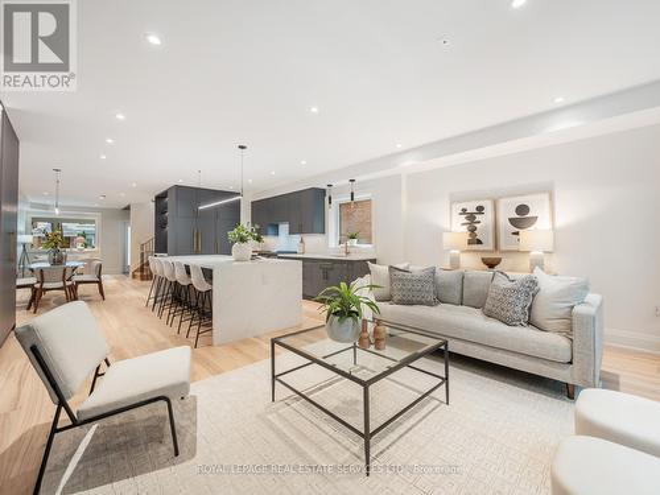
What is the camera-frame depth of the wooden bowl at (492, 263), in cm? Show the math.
Edges: (481, 260), (501, 260)
Real size across the line of sight ≈ 30.6 cm
Size in the image = 501 - 481 = 20 px
Focal length ≈ 280 px
Depth = focal length * real size / size in the image = 280 * 30.6 / 20 = 428.4 cm
